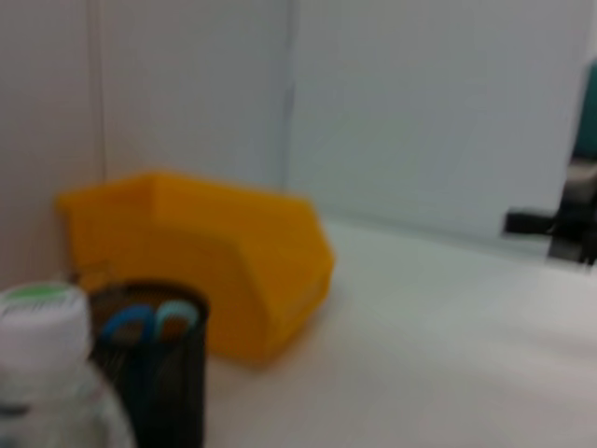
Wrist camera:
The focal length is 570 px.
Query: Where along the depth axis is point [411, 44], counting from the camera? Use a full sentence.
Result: Seen from the camera, point [411, 44] lies at a depth of 31 in.
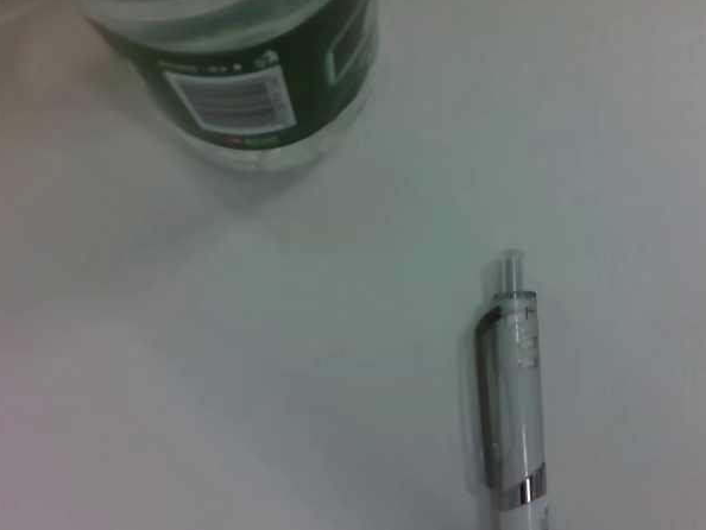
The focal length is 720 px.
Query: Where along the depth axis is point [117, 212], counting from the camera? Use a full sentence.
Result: Seen from the camera, point [117, 212] lies at a depth of 8 in.
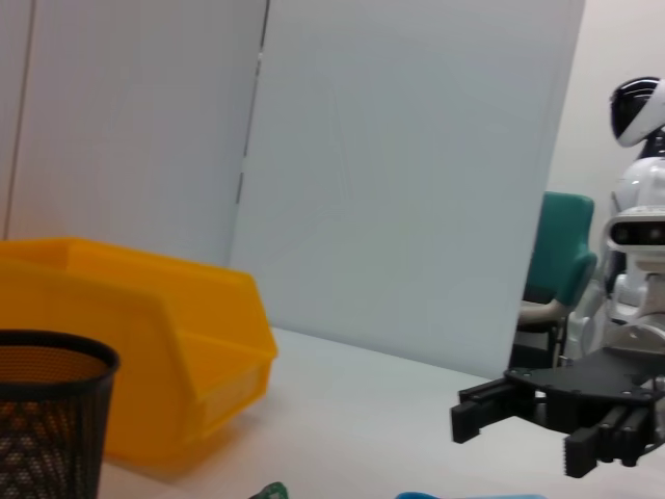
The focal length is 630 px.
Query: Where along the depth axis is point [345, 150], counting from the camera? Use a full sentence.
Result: Seen from the camera, point [345, 150] lies at a depth of 33 in.
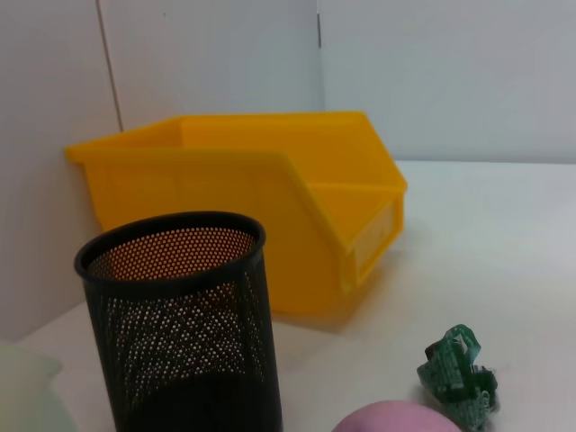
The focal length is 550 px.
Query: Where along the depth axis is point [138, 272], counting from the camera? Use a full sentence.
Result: Seen from the camera, point [138, 272] lies at a depth of 11 in.
